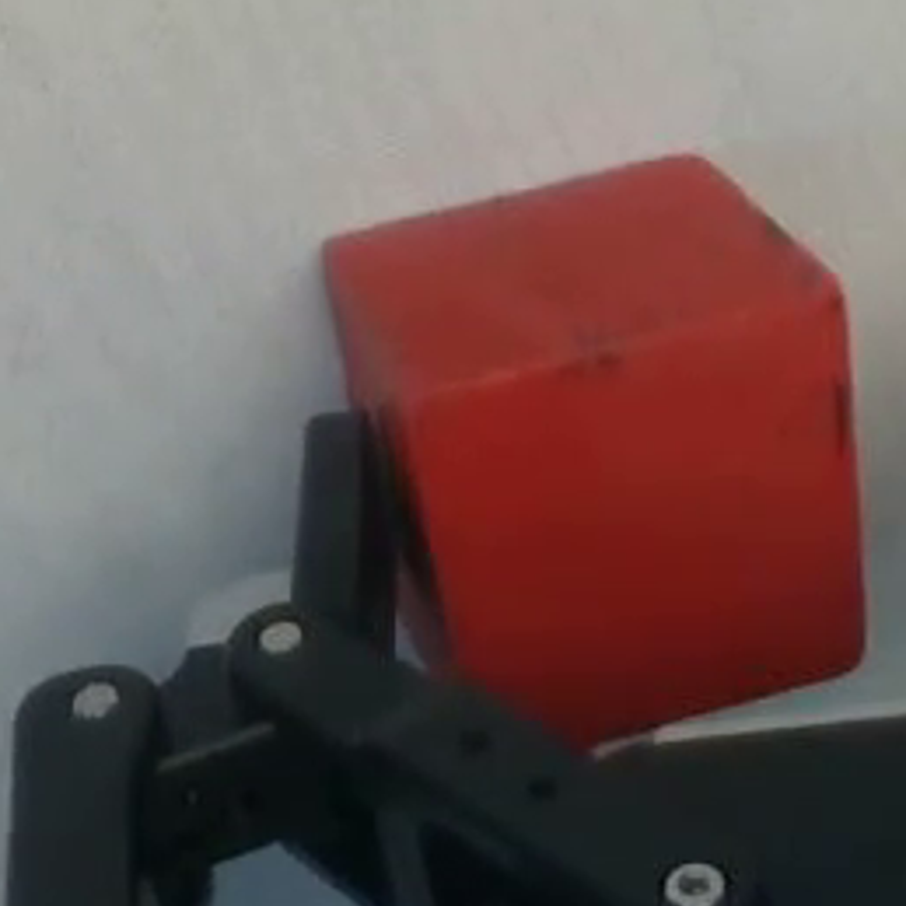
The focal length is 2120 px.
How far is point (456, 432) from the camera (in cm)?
21.8
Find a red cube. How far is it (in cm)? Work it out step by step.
Location: (599, 365)
Opposite edges: (407, 503), (847, 399)
Size in the image = sqrt((847 - 407)**2 + (503 - 399)**2) = 452 px
Physical size ~ 4.9 cm
Distance = focal length * physical size / size in the image = 2120 * 4.9 / 452 = 23.0 cm
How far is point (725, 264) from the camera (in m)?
0.232
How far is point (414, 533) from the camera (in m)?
0.233
